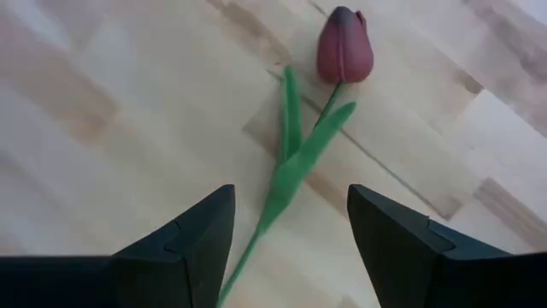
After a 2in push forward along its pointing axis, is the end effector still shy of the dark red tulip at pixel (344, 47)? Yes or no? Yes
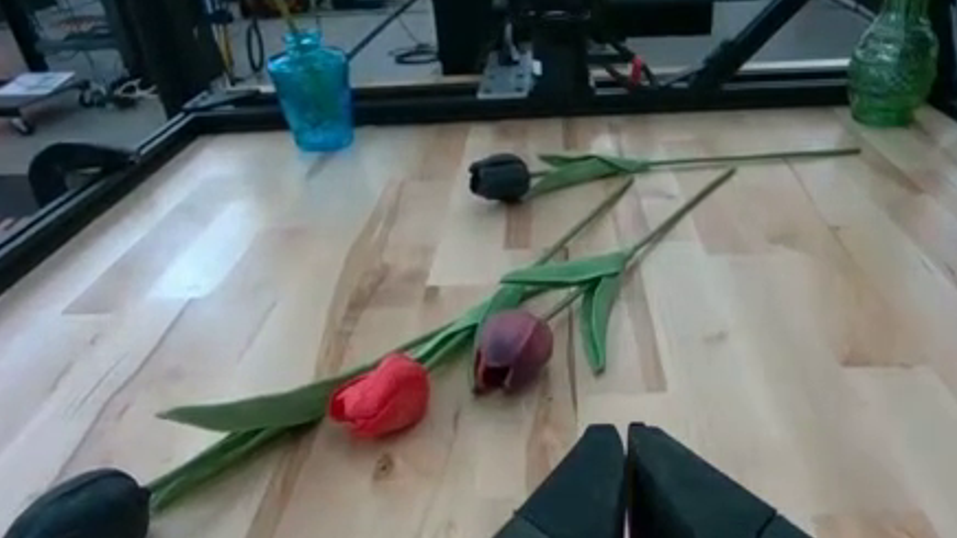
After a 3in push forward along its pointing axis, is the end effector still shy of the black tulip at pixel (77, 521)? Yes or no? Yes
